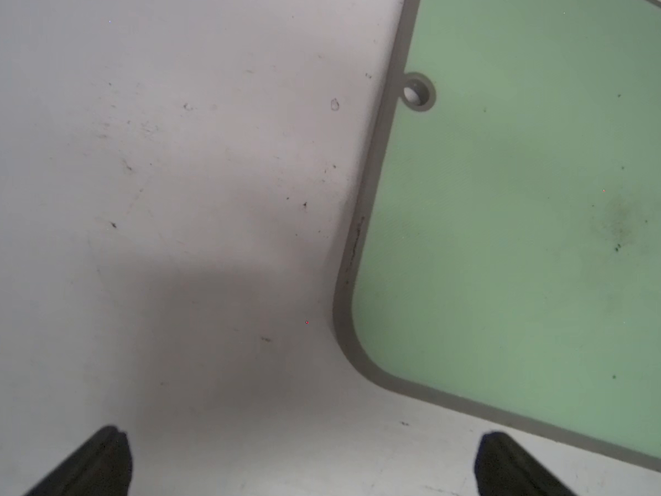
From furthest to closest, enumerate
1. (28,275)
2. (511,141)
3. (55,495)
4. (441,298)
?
(511,141), (441,298), (28,275), (55,495)

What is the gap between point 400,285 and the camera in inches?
5.98

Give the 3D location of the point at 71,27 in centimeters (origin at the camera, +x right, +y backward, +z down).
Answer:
(-10.4, -14.0, -8.2)

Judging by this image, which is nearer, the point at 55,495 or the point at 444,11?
the point at 55,495

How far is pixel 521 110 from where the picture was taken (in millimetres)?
183

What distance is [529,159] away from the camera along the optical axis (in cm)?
17.9

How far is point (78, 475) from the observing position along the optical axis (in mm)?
74

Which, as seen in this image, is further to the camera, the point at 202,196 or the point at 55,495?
the point at 202,196

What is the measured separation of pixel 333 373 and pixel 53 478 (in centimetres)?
9.2

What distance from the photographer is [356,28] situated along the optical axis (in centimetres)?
17.4

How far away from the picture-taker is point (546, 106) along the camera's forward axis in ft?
0.61

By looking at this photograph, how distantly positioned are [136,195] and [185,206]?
0.060ft

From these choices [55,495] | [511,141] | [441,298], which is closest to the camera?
[55,495]

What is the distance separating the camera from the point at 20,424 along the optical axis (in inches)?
4.56

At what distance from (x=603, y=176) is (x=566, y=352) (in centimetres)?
8.4

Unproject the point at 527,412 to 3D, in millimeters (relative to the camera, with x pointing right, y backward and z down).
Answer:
(80, -158, 62)

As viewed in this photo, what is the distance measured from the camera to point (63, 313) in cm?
12.4

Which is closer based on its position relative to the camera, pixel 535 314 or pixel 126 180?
pixel 126 180

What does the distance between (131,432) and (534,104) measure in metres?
0.22

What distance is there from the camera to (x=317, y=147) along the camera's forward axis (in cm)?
15.9

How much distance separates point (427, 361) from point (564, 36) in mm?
175

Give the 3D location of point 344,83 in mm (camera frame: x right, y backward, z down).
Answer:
(6, -168, -70)

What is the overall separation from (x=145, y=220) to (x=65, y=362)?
0.05 meters
